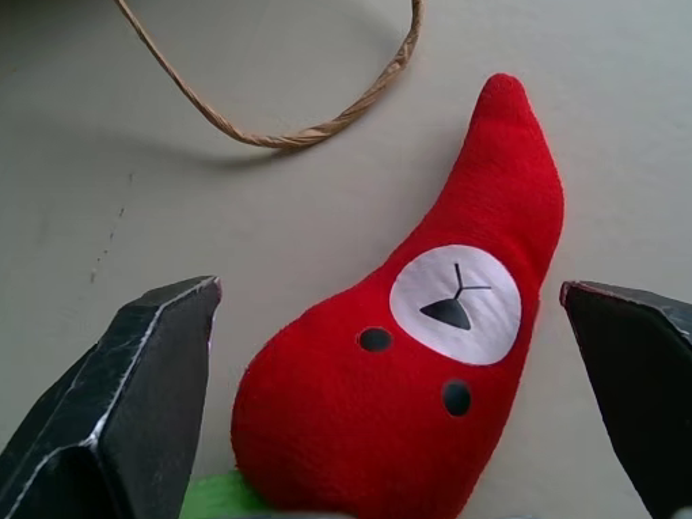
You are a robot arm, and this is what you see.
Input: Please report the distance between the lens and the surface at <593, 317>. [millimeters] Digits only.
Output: 92
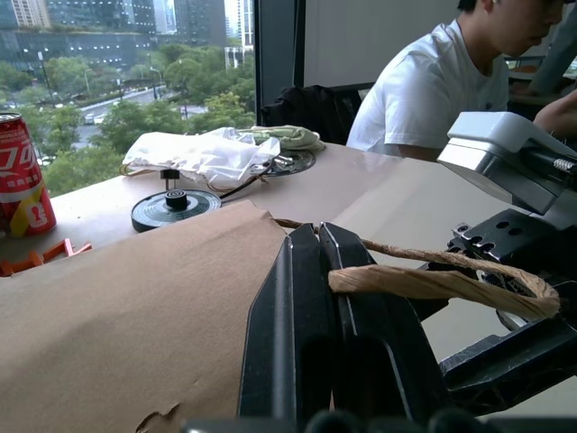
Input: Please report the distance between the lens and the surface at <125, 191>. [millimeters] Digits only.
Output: 579
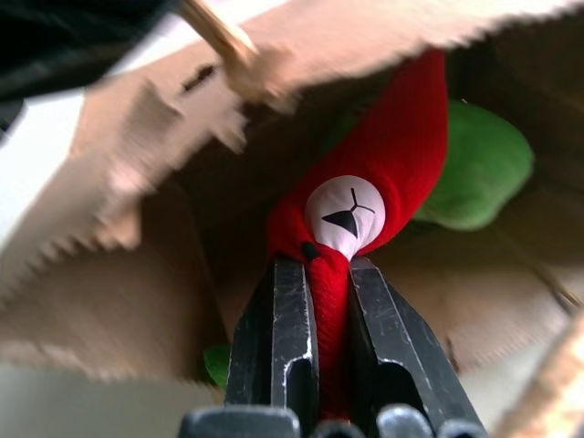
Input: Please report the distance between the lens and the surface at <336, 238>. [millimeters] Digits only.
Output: 78
